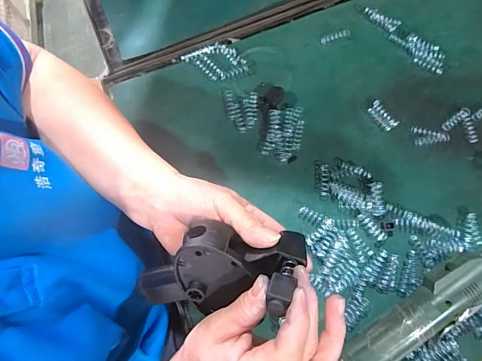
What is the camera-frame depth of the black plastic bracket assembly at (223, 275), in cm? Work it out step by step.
Edges: (141, 275), (293, 296)
True span parallel to the image plane: about 12.2 cm
Apparent span = sqrt((293 - 141)^2 + (296 - 275)^2) = 153 px
Focal length: about 330 px
Distance = focal length * true span / apparent span = 330 * 12.2 / 153 = 26.3 cm
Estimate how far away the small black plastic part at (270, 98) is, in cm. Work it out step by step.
Edges: (258, 98), (283, 98)
True span parallel to the image plane: about 3.2 cm
Apparent span = 283 - 258 = 25 px
Distance = focal length * true span / apparent span = 330 * 3.2 / 25 = 42.2 cm
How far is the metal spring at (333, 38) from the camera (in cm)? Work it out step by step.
Edges: (319, 41), (350, 31)
True span parallel to the image plane: about 4.3 cm
Apparent span = sqrt((350 - 319)^2 + (41 - 31)^2) = 33 px
Distance = focal length * true span / apparent span = 330 * 4.3 / 33 = 43.0 cm
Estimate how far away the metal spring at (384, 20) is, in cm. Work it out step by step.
Edges: (362, 10), (398, 27)
True span parallel to the image plane: about 5.5 cm
Apparent span = sqrt((398 - 362)^2 + (27 - 10)^2) = 40 px
Distance = focal length * true span / apparent span = 330 * 5.5 / 40 = 45.4 cm
